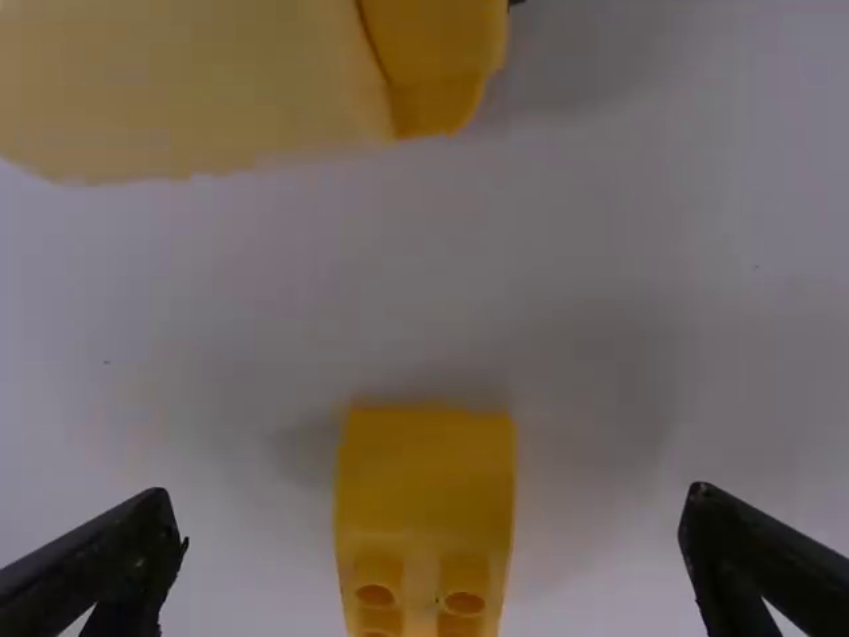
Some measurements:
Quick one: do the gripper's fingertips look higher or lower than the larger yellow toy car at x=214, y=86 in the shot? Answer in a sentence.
In the shot, the gripper's fingertips appear lower than the larger yellow toy car at x=214, y=86.
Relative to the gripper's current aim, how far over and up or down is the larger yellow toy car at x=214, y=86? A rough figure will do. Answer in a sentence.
To center the larger yellow toy car at x=214, y=86 on the tool axis, the gripper moves 2 cm left and 7 cm up.
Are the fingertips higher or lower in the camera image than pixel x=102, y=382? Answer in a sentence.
The fingertips are lower in the camera image.
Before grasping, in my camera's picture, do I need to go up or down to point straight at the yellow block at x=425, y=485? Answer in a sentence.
For the jaws to point directly at the yellow block at x=425, y=485, the camera frame direction is up.
